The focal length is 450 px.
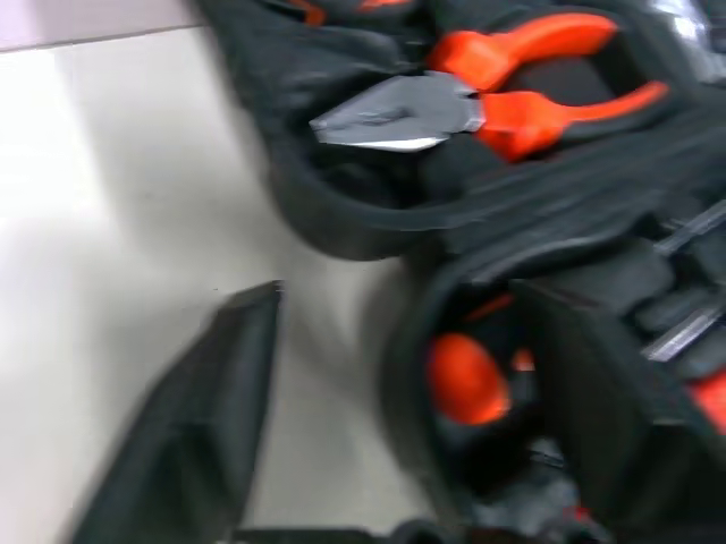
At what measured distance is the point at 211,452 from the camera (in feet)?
0.208

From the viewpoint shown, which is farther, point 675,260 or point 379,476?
point 675,260

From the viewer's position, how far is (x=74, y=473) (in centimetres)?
8.1

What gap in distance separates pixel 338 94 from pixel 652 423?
3.82 inches

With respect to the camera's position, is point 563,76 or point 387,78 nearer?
point 387,78

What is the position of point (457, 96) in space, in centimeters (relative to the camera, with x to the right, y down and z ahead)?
(2.6, -5.0, 12.4)

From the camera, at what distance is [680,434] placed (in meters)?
0.062

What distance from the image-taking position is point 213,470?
0.214 feet

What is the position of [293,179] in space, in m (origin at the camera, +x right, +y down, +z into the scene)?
(-0.016, -0.022, 0.104)

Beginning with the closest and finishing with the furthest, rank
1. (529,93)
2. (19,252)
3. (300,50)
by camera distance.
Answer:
(19,252) → (300,50) → (529,93)

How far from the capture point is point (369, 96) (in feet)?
0.372

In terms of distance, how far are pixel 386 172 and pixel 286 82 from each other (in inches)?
1.30

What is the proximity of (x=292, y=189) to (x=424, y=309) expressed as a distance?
42mm

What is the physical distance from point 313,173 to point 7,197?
6.6cm

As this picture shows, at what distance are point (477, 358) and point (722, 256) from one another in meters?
0.101

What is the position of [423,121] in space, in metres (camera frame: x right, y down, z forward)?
(0.016, -0.040, 0.116)

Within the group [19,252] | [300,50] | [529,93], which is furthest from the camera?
[529,93]

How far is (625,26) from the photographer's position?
17.2 centimetres

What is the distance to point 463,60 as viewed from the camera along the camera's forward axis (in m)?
0.131

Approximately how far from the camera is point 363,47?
0.118m

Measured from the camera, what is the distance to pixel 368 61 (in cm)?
11.7

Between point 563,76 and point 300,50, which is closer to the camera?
point 300,50

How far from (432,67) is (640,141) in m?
0.073
